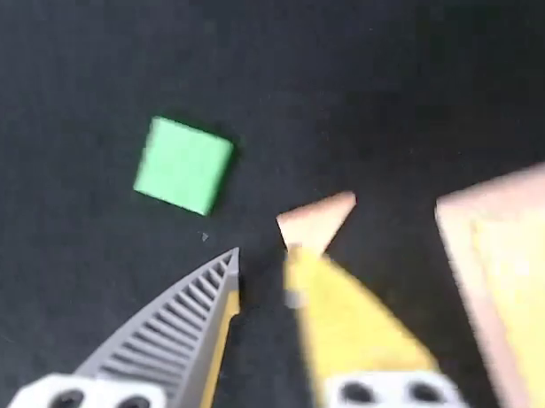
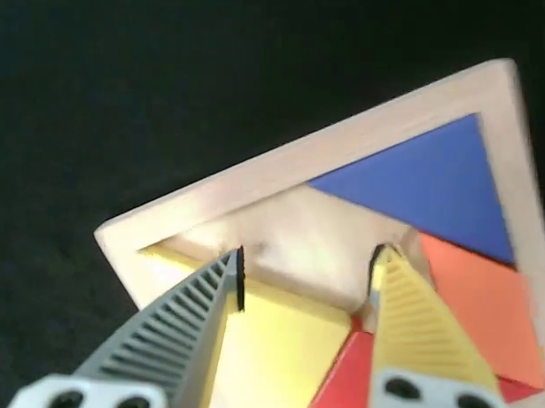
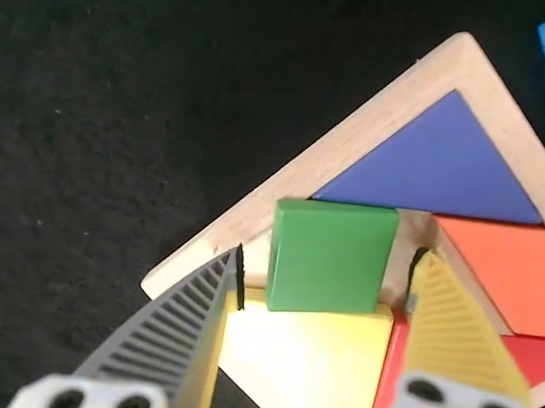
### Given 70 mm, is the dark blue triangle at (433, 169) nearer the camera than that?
no

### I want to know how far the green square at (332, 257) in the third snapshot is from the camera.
around 121 mm

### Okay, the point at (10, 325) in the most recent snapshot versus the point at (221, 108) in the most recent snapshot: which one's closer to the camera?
the point at (221, 108) in the most recent snapshot

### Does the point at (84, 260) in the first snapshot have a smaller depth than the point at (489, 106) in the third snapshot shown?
no

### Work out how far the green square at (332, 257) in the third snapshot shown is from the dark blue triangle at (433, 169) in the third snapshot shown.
around 39 mm

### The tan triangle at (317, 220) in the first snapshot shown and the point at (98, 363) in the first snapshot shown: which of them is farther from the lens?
the tan triangle at (317, 220) in the first snapshot shown

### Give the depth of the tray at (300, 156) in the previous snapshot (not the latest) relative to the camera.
around 122 mm

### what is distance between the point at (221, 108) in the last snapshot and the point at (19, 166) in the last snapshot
around 65 mm

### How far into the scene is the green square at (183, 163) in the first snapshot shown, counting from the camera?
around 169 mm

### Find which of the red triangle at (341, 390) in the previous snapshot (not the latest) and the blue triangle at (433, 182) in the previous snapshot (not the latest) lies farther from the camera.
the red triangle

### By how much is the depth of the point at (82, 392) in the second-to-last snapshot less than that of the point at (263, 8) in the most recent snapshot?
36 mm

